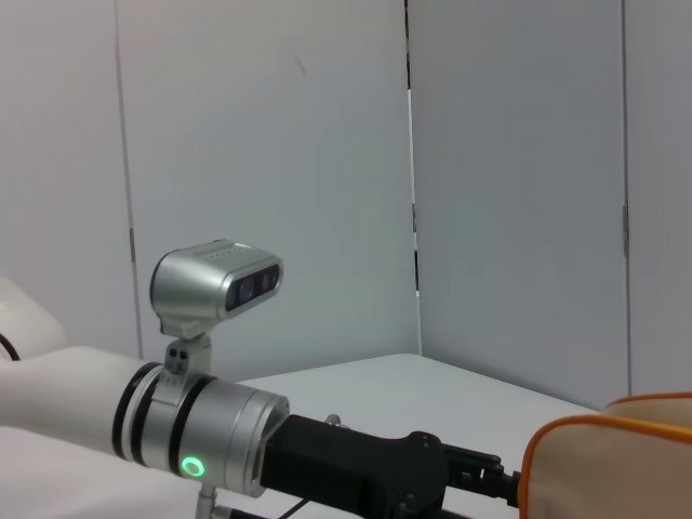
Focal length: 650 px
Query: What's the depth to the spot at (510,125)? Give it in meters.
Result: That's 0.775 metres.
Query: distance from camera to the spot at (642,169)? Give it in meters.
Result: Its depth is about 0.608 metres.
Query: I'd like the distance from the camera to the spot at (266,477). Give it in meters.
Result: Depth: 0.380 metres.
Query: Give me the range from the camera to the spot at (168,48). Give it in meters.
Result: 0.846 metres or so.
Query: What is the depth value of the spot at (455,391)? Give it in meters.
Result: Roughly 0.793 metres.
Query: Report the point-to-point distance between the spot at (642,169) and the spot at (266,477). Give it in meters.
Result: roughly 0.442 metres
Query: Estimate the distance from the camera to the spot at (628,48). Give it in meters.
Result: Around 0.614 metres.
Query: Give the depth of the spot at (305,225) relative to the camera. Give it in meters.
Result: Maybe 0.943 metres.
